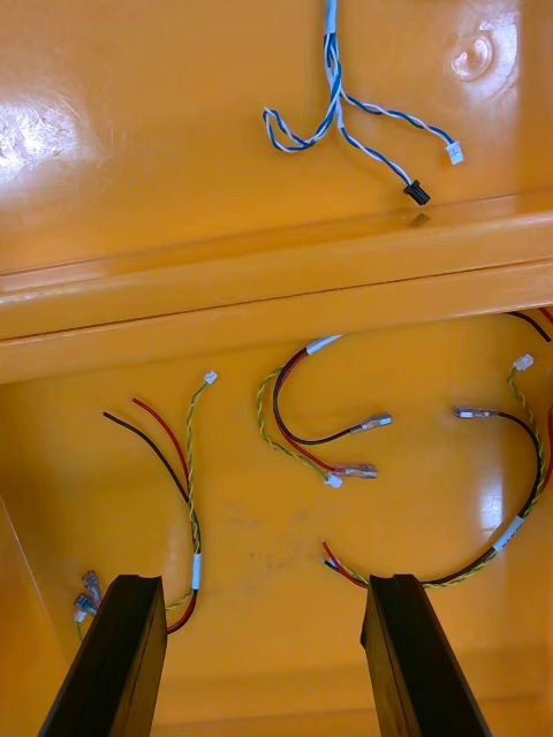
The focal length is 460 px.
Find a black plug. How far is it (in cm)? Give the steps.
Location: (415, 190)
Edges: (409, 184), (424, 204)
Size in pixels = √((424 - 409)² + (204 - 184)²) = 25 px
True size ≈ 1.1 cm
Depth = focal length · true size / size in pixels = 460 · 1.1 / 25 = 20.2 cm
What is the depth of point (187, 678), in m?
0.290
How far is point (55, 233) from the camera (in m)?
0.206
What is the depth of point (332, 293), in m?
0.148
